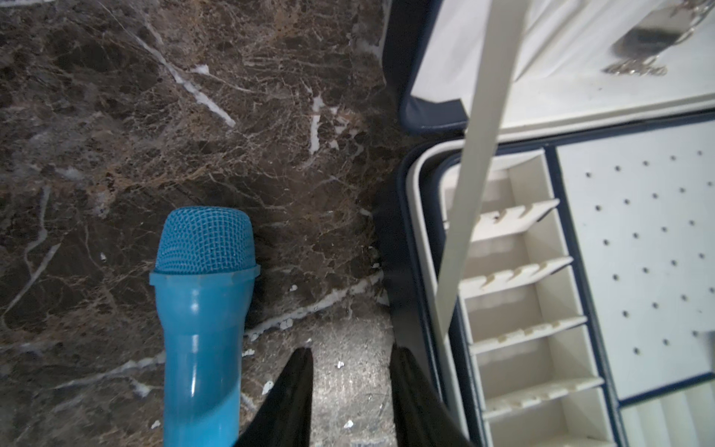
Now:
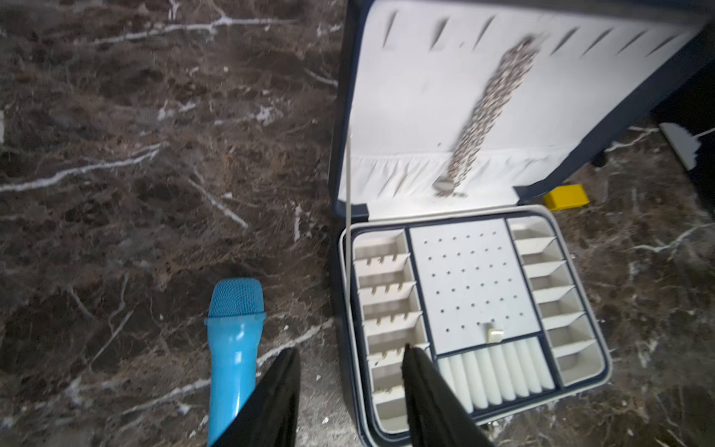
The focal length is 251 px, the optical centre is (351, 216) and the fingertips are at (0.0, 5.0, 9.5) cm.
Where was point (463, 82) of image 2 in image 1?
out of view
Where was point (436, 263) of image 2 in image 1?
[610, 216]
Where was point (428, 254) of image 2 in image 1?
[594, 200]
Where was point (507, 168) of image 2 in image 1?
out of view
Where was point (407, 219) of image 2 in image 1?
[550, 129]
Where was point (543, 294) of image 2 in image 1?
out of view
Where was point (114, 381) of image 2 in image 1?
[39, 343]
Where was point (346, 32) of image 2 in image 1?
out of view
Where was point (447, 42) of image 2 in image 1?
out of view
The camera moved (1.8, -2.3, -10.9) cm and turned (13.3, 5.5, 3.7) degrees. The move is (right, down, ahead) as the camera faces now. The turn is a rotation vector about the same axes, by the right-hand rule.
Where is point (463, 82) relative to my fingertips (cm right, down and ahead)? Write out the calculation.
Match in image 1: out of view, so can't triangulate
Depth ≈ 15.6 cm
Right of the camera ≈ 7.0 cm
Down from the camera ≈ -7.8 cm
From the fingertips = (right, down, depth) - fingertips = (7.0, -7.8, 15.6) - (0.0, 5.0, 9.5) = (7.0, -12.8, 6.1) cm
Is that point where the fingertips would close? no
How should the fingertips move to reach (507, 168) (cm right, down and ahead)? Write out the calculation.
Match in image 1: out of view, so can't triangulate
Depth ≈ 24.6 cm
Right of the camera ≈ 15.4 cm
Down from the camera ≈ -4.4 cm
From the fingertips = (right, down, depth) - fingertips = (15.4, -4.4, 24.6) - (0.0, 5.0, 9.5) = (15.4, -9.4, 15.1) cm
Is that point where the fingertips would close? no
